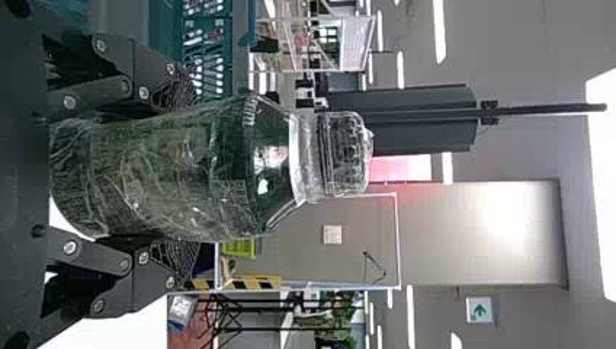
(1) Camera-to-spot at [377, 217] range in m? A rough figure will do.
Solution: 2.2 m
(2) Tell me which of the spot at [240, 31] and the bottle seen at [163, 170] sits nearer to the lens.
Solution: the bottle seen at [163, 170]
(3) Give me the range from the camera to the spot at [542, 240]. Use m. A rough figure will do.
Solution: 2.1 m
